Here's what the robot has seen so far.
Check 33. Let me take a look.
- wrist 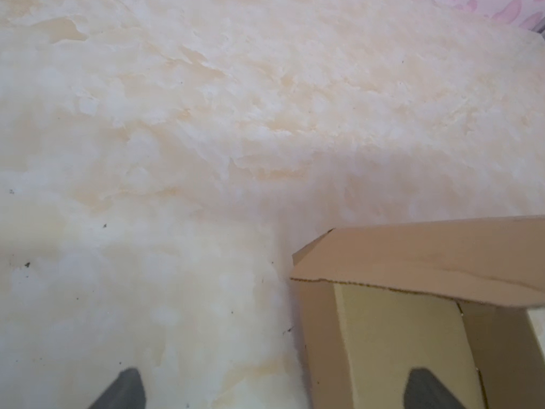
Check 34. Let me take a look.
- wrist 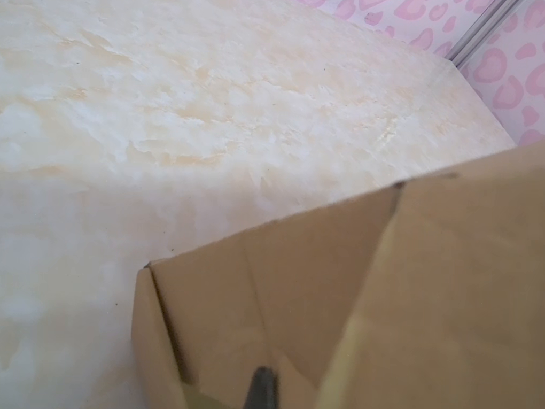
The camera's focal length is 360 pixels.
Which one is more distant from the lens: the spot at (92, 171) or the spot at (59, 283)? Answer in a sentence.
Measured from the camera, the farther of the spot at (92, 171) and the spot at (59, 283) is the spot at (92, 171).
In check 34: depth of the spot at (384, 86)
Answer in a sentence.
The photo places the spot at (384, 86) at a depth of 548 millimeters.
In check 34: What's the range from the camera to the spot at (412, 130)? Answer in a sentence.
The spot at (412, 130) lies at roughly 507 millimeters from the camera.
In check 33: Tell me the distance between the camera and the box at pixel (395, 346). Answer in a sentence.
From the look of it, the box at pixel (395, 346) is 276 millimeters from the camera.
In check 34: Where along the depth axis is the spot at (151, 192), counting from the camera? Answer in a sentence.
The spot at (151, 192) appears at a camera distance of 259 millimeters.
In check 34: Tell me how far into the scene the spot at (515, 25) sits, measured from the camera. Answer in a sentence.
The distance from the camera to the spot at (515, 25) is 732 millimeters.
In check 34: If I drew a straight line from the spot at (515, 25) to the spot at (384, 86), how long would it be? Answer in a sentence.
In the real scene, the spot at (515, 25) and the spot at (384, 86) are separated by 424 millimeters, point to point.
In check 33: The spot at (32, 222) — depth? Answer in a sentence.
The camera sees the spot at (32, 222) at a depth of 229 millimeters.
